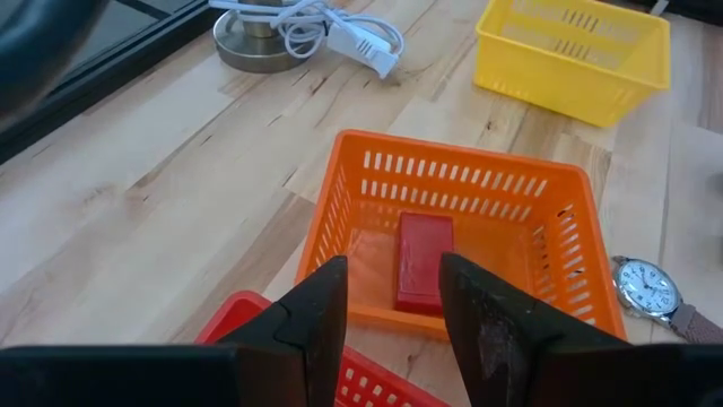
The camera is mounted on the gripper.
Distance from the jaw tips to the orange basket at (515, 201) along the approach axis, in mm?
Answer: Around 137 millimeters.
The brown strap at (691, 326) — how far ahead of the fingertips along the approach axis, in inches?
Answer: Around 3.6 inches.
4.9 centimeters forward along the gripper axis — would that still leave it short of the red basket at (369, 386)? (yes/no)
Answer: No.
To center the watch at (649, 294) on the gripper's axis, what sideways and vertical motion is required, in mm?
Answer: Right: 172 millimeters and down: 76 millimeters.
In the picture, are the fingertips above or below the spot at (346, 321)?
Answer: Above.
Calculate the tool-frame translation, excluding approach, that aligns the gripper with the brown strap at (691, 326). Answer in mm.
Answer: Right: 193 millimeters and down: 91 millimeters.
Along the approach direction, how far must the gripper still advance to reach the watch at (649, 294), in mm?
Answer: Around 103 millimeters.
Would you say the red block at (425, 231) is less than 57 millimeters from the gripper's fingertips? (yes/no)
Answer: No.
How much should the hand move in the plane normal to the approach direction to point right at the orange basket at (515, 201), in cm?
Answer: Right: 9.2 centimeters and down: 2.6 centimeters.
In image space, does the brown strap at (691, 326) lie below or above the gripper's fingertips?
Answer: Below.
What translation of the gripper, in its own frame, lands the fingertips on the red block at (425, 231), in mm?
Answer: Right: 29 millimeters, down: 40 millimeters and forward: 120 millimeters.
